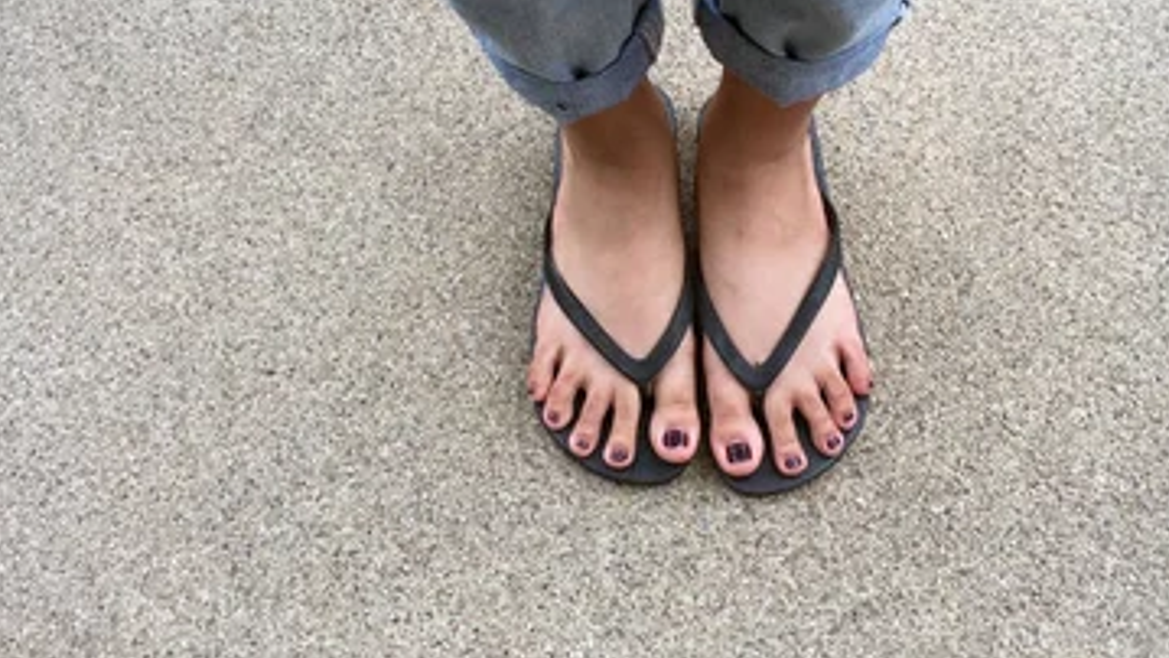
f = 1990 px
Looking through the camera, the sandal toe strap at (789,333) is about 107.2 cm away.
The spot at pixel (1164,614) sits 102.6 cm from the camera.
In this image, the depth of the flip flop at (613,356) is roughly 107.1 cm.
